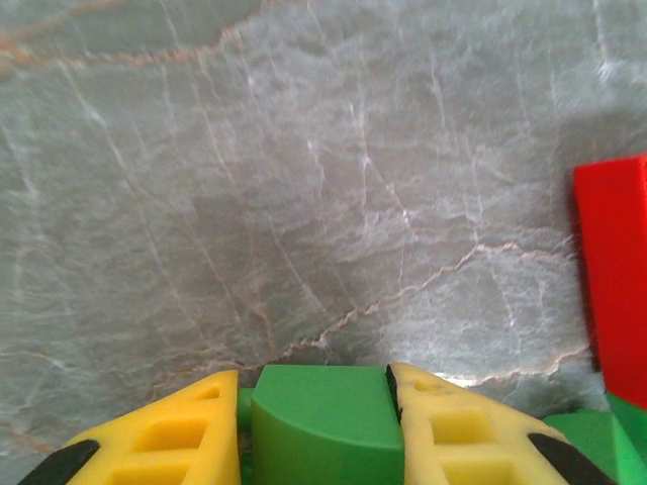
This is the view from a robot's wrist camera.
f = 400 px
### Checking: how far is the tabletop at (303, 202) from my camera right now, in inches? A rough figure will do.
About 4 in from the camera.

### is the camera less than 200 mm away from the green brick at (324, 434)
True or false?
True

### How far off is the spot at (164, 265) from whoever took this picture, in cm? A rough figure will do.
It's roughly 9 cm from the lens.

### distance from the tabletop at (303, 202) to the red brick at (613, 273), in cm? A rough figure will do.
Estimated: 8 cm.

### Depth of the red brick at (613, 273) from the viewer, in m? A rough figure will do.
0.10 m, roughly.

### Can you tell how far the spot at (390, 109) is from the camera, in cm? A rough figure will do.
Roughly 10 cm.

